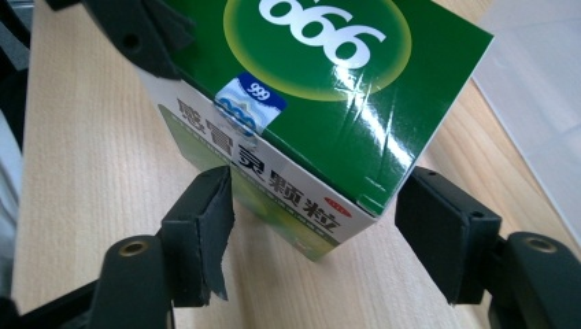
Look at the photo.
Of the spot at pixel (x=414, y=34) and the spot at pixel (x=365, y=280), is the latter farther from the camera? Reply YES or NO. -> YES
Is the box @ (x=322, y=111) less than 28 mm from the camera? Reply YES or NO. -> NO
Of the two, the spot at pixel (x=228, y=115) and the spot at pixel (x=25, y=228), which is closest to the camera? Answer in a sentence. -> The nearer one is the spot at pixel (x=228, y=115).
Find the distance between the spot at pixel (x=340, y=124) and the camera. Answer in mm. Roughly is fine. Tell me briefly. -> Close to 63 mm.
